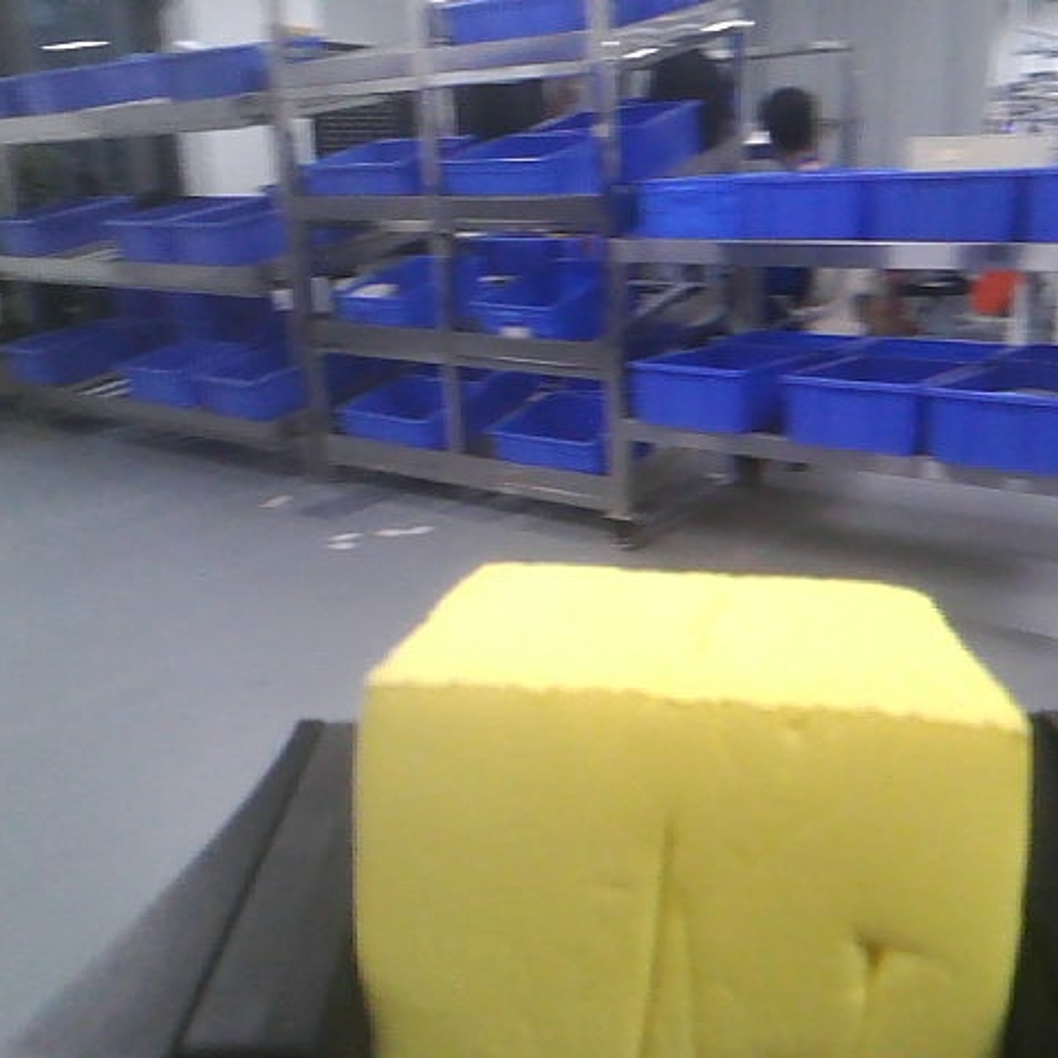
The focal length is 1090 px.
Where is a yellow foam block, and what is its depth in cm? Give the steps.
Location: (693, 796)
Edge pixels: (355, 811), (1028, 811)
Size in the image = 1028 - 355 = 673 px
Actual size ~ 5.1 cm
Distance = focal length * actual size / size in the image = 1090 * 5.1 / 673 = 8.3 cm
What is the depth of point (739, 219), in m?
2.55
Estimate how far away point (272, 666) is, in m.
2.39
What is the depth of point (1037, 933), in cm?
8.9
